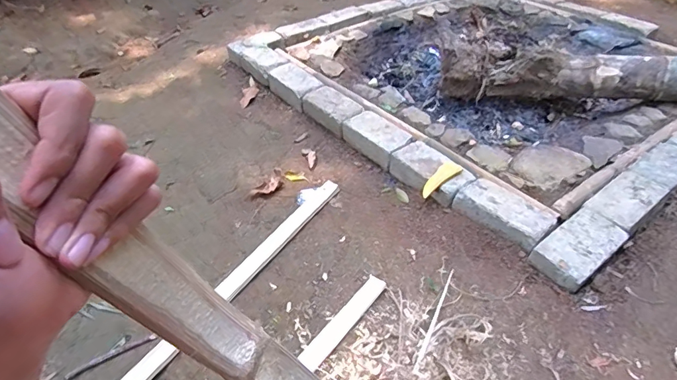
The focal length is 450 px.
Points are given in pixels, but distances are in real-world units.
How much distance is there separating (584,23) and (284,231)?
162.9cm

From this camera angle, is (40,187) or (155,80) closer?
(40,187)

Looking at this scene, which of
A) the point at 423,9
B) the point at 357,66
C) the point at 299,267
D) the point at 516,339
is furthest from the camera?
the point at 423,9

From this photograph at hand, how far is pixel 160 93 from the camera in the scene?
1.668 m

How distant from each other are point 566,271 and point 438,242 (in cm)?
26.1

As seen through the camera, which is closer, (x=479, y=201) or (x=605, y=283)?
(x=605, y=283)

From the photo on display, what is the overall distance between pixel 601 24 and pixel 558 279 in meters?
1.461

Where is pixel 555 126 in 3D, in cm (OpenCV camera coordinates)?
(71.2, -20.8, 147.5)

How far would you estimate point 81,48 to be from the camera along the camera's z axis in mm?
2063

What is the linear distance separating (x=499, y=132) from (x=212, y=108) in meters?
0.971

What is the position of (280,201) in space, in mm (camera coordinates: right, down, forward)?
(-151, 30, 1168)

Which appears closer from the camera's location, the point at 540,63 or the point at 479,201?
the point at 479,201

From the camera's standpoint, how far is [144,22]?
2.286 m

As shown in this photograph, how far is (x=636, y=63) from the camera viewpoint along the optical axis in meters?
1.342

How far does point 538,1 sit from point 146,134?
182.6 centimetres

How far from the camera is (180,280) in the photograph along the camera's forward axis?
24.9 cm

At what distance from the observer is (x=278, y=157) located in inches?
51.80

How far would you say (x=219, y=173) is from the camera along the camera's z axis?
4.213 ft

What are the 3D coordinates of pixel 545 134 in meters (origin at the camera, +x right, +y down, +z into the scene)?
(0.668, -0.178, 1.449)

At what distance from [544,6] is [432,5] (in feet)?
1.639

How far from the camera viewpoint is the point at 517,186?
1.111 meters

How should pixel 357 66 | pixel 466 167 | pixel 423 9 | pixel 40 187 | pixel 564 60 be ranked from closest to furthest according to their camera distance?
1. pixel 40 187
2. pixel 466 167
3. pixel 564 60
4. pixel 357 66
5. pixel 423 9

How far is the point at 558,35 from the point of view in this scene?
189.7 cm
